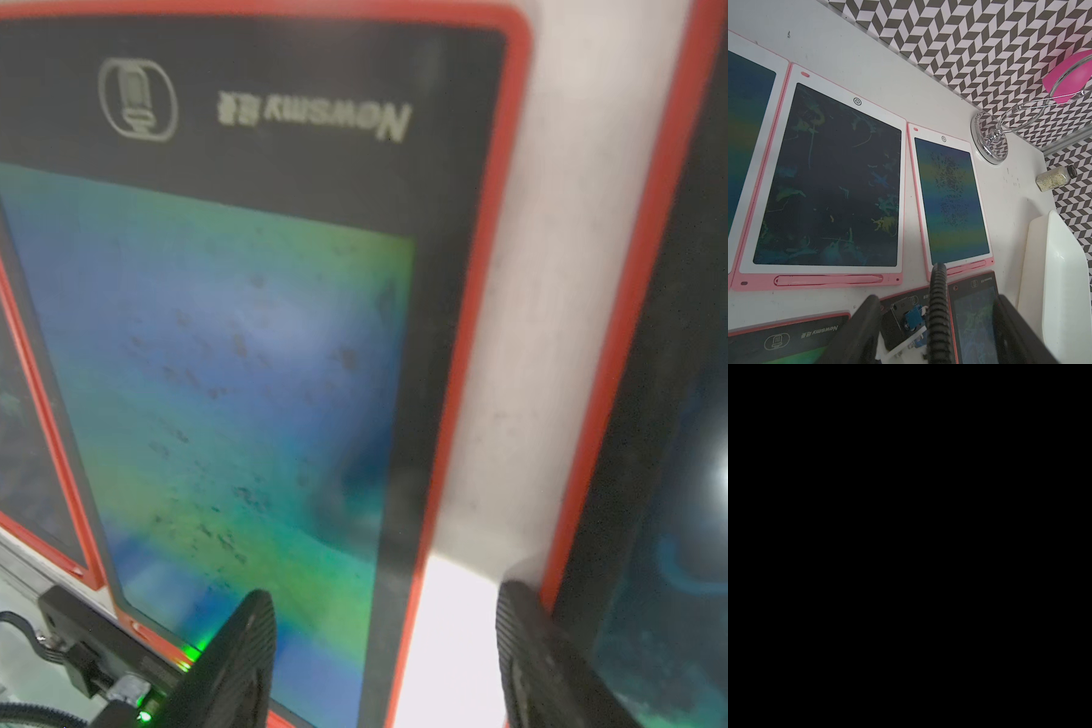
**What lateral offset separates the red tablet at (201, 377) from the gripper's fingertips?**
left 0.037 metres

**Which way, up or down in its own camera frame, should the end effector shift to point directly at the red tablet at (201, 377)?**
up

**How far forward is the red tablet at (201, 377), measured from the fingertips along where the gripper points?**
about 0.030 metres

